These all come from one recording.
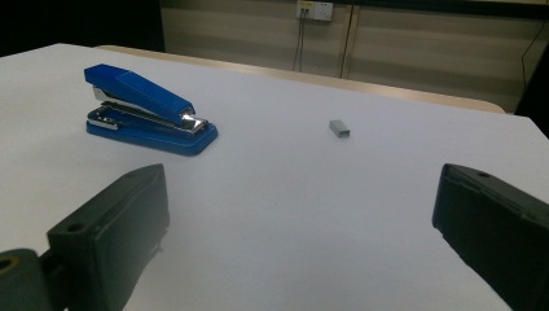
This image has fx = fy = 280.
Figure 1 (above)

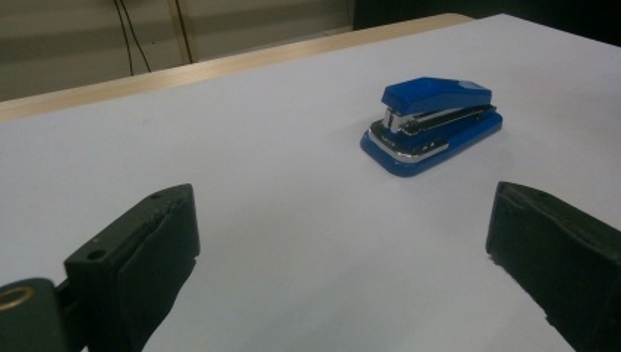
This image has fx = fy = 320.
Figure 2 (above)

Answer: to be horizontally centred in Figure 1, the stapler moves right.
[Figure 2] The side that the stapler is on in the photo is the right.
